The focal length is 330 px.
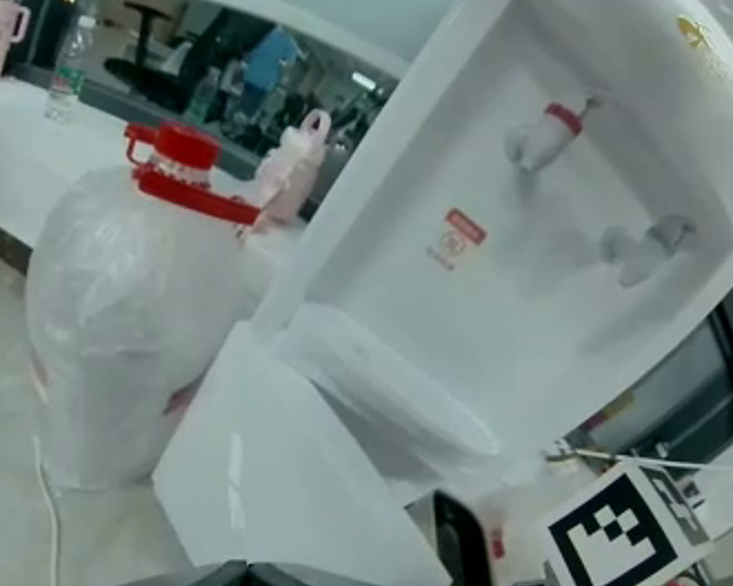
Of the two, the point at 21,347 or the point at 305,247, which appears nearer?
the point at 305,247

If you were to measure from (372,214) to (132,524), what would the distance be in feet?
1.775

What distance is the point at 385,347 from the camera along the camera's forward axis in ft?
1.038

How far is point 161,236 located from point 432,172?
21.8 cm

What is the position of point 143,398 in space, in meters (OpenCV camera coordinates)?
(-0.245, 0.109, 0.306)

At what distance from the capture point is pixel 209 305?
316 mm

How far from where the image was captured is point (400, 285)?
0.997 ft

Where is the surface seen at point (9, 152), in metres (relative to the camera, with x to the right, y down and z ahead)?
(-0.707, -0.388, 0.480)

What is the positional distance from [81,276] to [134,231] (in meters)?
0.062

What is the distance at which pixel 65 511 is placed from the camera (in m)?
0.282

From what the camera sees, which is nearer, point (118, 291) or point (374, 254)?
point (118, 291)

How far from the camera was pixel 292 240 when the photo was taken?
622 mm

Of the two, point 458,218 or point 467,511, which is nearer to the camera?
point 458,218

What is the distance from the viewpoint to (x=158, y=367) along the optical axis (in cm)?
29.2

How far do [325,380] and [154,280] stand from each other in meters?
0.174

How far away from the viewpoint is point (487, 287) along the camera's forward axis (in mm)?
300

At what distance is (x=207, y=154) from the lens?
0.305 metres

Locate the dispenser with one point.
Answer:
[565, 167]
